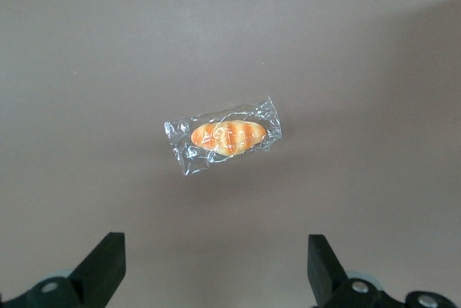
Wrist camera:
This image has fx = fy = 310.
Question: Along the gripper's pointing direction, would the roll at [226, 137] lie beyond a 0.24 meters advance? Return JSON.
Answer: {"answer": true}

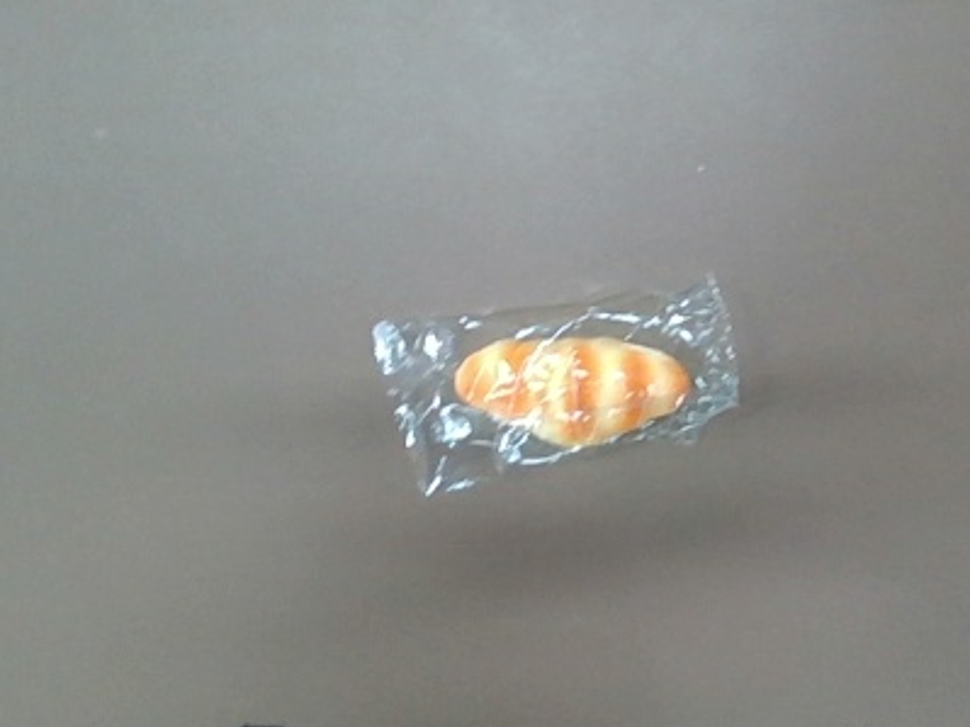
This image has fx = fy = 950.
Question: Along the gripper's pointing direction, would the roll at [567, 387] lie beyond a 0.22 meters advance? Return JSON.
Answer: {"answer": true}

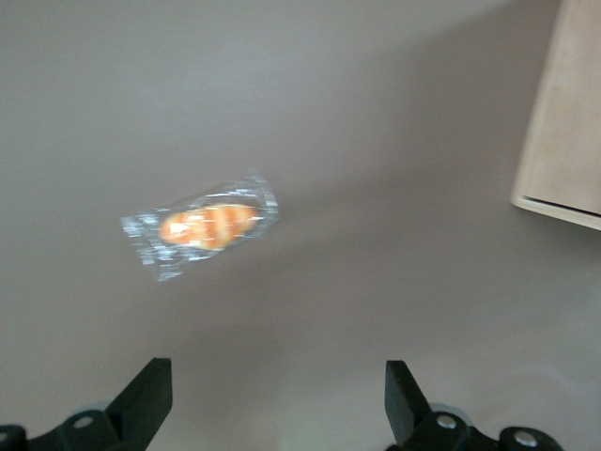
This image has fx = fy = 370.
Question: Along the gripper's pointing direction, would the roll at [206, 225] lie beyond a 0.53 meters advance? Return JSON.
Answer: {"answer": false}

